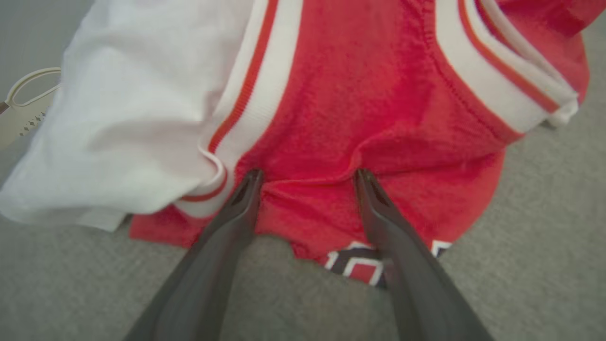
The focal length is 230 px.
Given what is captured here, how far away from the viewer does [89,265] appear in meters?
0.083

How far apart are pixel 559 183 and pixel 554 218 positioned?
0.057ft

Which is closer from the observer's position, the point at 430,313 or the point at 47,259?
the point at 430,313

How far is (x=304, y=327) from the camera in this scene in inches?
2.80

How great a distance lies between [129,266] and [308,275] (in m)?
0.066

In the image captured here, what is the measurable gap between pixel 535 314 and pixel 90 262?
0.511 feet

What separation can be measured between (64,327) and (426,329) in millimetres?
115

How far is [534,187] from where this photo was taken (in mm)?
90

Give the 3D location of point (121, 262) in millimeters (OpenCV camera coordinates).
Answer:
(-67, 37, 83)

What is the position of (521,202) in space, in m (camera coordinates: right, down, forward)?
(0.086, 0.015, 0.087)

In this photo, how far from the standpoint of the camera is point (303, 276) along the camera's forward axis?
0.078 metres

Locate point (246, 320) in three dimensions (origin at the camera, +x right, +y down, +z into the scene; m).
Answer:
(-0.018, 0.050, 0.073)

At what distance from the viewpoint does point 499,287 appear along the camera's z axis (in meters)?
0.074

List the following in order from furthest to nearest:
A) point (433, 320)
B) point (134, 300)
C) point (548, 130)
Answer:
point (548, 130) > point (134, 300) > point (433, 320)

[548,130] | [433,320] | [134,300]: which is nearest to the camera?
[433,320]

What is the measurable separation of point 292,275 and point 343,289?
0.017m

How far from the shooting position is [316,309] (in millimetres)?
73

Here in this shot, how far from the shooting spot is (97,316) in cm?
7.5

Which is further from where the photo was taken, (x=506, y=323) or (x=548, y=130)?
(x=548, y=130)

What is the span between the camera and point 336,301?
0.074m

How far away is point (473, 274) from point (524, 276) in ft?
0.059

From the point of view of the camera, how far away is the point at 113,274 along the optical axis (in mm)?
81
